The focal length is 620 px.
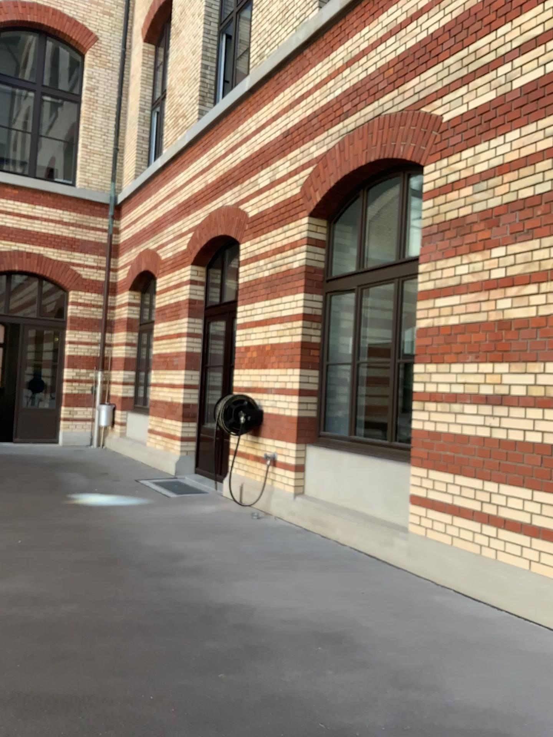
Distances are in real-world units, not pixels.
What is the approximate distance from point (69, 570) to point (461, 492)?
2.80 metres

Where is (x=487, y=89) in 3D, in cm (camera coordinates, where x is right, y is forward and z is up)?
(147, 437, 195)

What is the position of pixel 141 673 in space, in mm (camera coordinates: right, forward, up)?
(-645, 2930, -1453)

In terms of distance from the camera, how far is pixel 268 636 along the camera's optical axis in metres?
3.39

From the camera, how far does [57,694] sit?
2.74 m

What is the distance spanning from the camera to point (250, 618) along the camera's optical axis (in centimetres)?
362

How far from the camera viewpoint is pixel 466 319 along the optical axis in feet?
14.4

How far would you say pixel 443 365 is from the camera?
15.0ft

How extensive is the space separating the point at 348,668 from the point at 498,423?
6.20ft

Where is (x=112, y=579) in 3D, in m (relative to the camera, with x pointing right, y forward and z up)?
(-1.13, 4.23, -1.45)

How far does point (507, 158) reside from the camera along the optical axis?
4.15 metres

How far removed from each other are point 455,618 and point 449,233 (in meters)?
2.66

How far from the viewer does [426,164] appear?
4.87 meters

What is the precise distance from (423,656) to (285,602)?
3.36 feet

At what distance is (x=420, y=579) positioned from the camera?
4.48 metres

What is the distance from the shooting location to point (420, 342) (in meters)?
4.80
